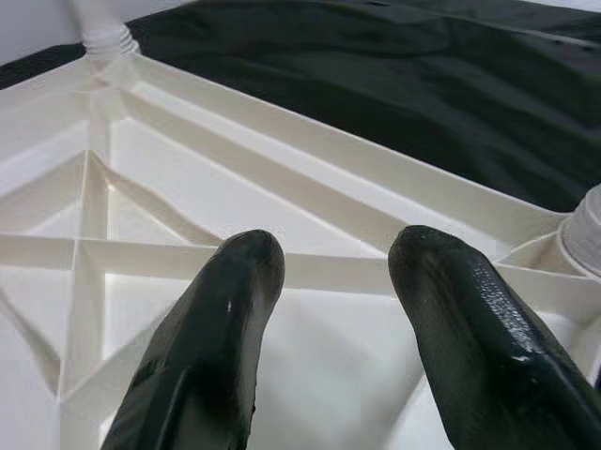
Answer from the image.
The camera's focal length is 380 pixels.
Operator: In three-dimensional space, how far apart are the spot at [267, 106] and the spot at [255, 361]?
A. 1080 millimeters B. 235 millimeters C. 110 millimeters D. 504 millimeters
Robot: B.
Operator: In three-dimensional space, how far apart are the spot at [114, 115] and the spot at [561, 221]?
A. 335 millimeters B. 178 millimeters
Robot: A.
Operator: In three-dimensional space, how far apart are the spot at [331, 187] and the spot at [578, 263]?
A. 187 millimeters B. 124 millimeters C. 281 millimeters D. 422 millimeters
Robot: B.
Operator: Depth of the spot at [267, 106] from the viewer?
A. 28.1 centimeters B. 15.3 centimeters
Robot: A.
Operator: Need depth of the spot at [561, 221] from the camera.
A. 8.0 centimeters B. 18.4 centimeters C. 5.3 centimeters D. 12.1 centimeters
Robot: B.
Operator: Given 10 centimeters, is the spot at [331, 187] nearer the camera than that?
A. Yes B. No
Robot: B.
